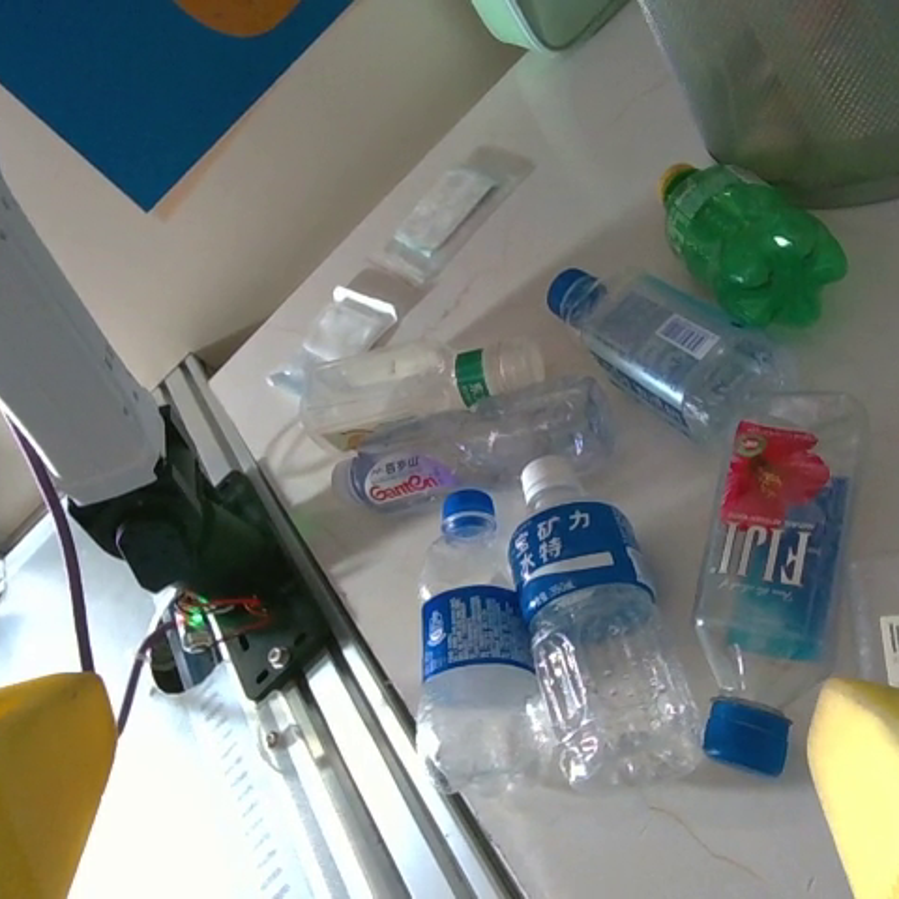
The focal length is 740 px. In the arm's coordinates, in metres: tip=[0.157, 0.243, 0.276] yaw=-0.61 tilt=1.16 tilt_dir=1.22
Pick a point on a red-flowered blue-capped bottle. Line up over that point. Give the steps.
Red-flowered blue-capped bottle: pixel (774, 544)
Spot straight below the gripper: (804, 886)
Offset right in the image ≈ 0.026 m, ignoring height (the point only appears left of the landing spot because of the viewpoint)
Offset up in the image ≈ 0.116 m
Image right, in the arm's axes = (cos(yaw), sin(yaw)) = (cos(-0.61), sin(-0.61)) = (0.820, -0.573)
Image up, in the arm's axes = (-sin(yaw), cos(yaw)) = (0.573, 0.820)
Move = offset right * image right + offset up * image up = 0.026 * (0.820, -0.573) + 0.116 * (0.573, 0.820) = (0.088, 0.080) m
Goal = tip + move = (0.157, 0.243) + (0.088, 0.080) = (0.245, 0.323) m
Distance to move = sqrt(0.088^2 + 0.080^2) = 0.119 m
Lined up already (within 0.02 m)? 0.119 >= 0.02, so no
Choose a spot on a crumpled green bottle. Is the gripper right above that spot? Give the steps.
Crumpled green bottle: pixel (755, 244)
Spot straight below the gripper: (804, 886)
Offset right in the image ≈ 0.057 m, ignoring height (the point only appears left of the landing spot because of the viewpoint)
Offset up in the image ≈ 0.269 m
Image right, in the arm's axes = (cos(yaw), sin(yaw)) = (cos(-0.61), sin(-0.61)) = (0.820, -0.573)
Image up, in the arm's axes = (-sin(yaw), cos(yaw)) = (0.573, 0.820)
Move = offset right * image right + offset up * image up = 0.057 * (0.820, -0.573) + 0.269 * (0.573, 0.820) = (0.201, 0.188) m
Goal = tip + move = (0.157, 0.243) + (0.201, 0.188) = (0.358, 0.431) m
Distance to move = sqrt(0.201^2 + 0.188^2) = 0.275 m
Lined up (within 0.02 m)? 0.275 >= 0.02, so no
